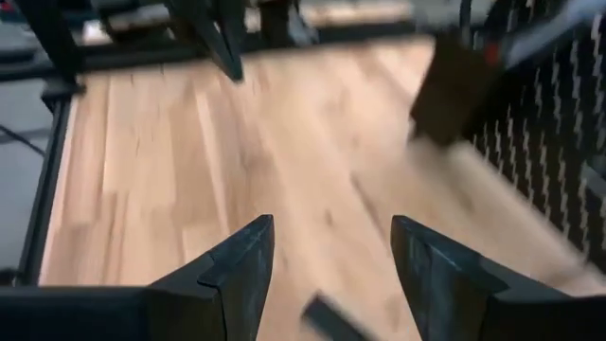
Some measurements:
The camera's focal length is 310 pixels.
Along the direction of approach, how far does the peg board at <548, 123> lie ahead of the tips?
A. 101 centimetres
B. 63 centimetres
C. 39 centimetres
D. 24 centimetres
D.
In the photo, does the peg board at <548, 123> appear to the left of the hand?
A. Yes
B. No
B.
